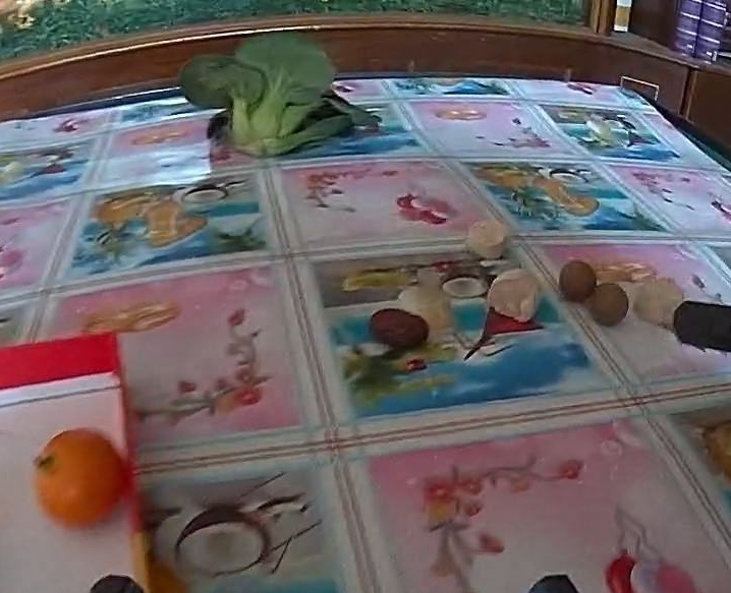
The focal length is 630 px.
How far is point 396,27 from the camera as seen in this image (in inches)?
51.28

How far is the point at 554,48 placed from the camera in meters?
1.415

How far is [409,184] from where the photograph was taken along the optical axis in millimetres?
458

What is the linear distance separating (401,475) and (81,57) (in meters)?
1.228

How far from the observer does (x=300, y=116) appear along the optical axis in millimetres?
496

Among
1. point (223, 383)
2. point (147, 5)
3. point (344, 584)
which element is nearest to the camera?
point (344, 584)

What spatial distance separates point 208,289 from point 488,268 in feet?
0.516

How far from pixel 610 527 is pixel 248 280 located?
0.732 ft

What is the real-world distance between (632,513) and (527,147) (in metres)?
0.402

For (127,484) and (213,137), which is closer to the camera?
(127,484)

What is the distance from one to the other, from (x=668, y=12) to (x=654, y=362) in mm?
1589

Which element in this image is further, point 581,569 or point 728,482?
point 728,482

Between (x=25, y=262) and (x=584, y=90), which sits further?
(x=584, y=90)

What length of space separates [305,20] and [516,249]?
3.514 feet

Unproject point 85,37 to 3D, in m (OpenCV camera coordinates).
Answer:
(-0.577, -0.585, 1.169)

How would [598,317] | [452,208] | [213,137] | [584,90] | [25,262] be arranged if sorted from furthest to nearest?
[584,90] → [213,137] → [452,208] → [25,262] → [598,317]

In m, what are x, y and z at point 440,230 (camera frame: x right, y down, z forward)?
(0.047, -0.043, 0.395)

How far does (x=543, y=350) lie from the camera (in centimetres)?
29.9

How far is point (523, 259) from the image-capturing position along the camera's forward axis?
0.369m

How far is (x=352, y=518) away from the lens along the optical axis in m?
0.211

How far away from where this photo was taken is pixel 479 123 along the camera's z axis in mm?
590

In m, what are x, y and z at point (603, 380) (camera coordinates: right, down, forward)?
(0.114, 0.037, 0.282)

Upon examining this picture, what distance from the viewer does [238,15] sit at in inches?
49.50
